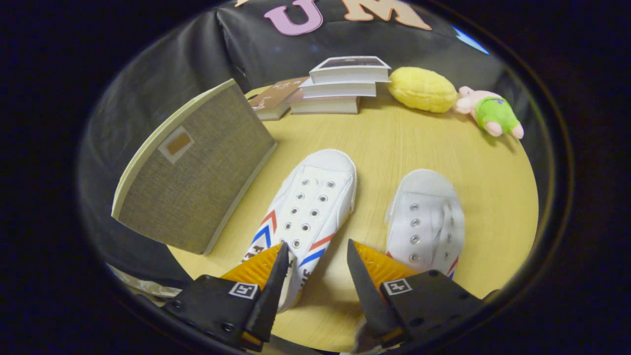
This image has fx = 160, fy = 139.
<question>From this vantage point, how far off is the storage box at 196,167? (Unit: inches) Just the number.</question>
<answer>6.8</answer>
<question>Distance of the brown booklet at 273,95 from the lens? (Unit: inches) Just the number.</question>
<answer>15.9</answer>
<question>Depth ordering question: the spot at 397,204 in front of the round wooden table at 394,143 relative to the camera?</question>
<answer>yes</answer>
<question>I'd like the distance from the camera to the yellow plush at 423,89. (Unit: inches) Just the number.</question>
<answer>8.8</answer>
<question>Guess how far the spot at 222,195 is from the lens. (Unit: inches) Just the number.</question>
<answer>9.0</answer>
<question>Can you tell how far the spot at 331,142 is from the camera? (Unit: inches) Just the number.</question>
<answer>11.1</answer>
